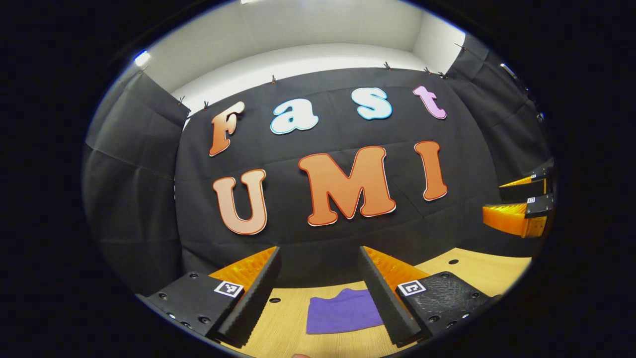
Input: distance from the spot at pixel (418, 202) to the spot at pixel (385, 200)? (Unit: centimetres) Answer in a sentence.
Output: It's about 14.9cm.
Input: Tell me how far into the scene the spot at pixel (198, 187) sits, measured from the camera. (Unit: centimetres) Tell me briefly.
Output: About 66.0cm from the camera.
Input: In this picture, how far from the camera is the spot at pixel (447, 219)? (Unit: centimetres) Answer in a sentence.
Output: It's roughly 53.7cm from the lens.
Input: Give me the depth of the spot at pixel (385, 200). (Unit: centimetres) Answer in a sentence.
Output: The spot at pixel (385, 200) sits about 60.2cm away.
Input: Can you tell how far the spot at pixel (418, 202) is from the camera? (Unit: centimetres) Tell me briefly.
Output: About 56.9cm.
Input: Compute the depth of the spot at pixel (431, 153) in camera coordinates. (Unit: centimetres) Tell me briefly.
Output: Estimated at 58.3cm.
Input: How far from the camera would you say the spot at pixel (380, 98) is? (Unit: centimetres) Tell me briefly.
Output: Somewhere near 64.5cm.
